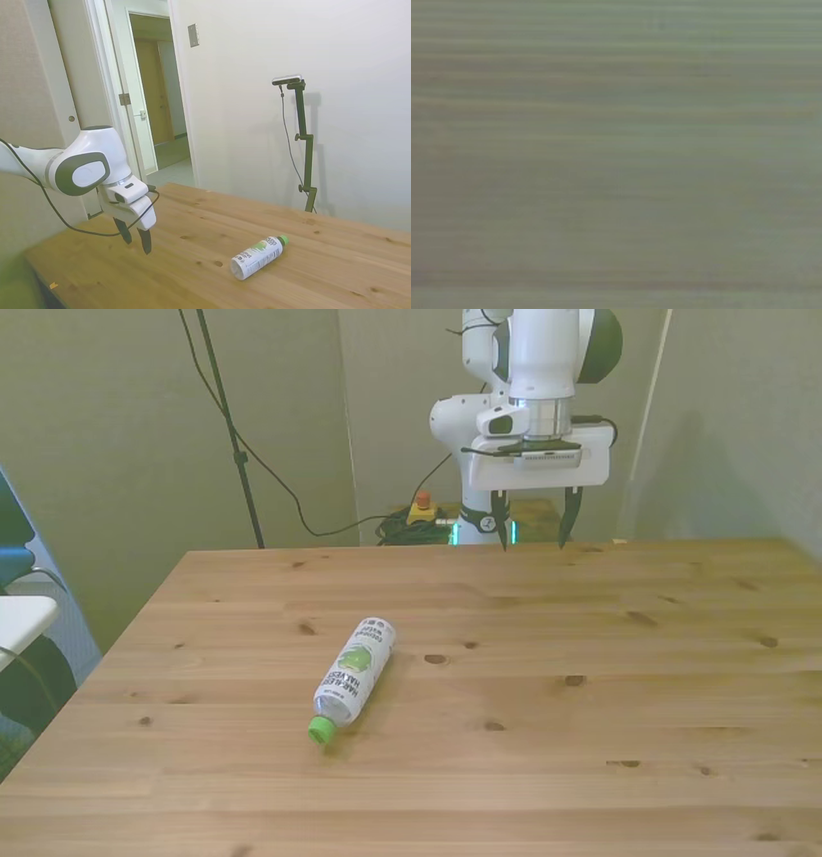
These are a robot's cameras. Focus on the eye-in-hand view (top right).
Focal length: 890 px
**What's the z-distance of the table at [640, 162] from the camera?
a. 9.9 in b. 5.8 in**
a

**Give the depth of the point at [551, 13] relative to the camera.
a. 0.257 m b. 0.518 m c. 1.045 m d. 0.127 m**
a

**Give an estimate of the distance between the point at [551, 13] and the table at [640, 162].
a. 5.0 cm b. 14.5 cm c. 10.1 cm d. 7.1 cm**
a

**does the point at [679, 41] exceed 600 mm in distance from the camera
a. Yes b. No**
b

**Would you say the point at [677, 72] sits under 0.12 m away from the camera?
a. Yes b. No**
b

